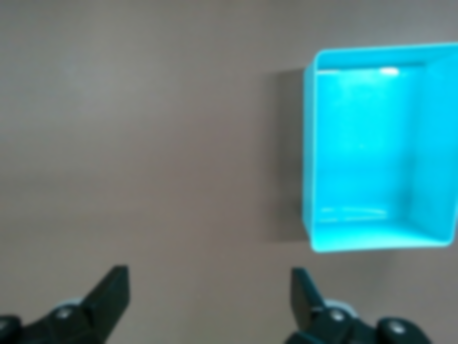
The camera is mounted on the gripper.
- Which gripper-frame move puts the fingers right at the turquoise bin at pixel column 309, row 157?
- right 14.8 centimeters; up 5.1 centimeters; forward 31.4 centimeters
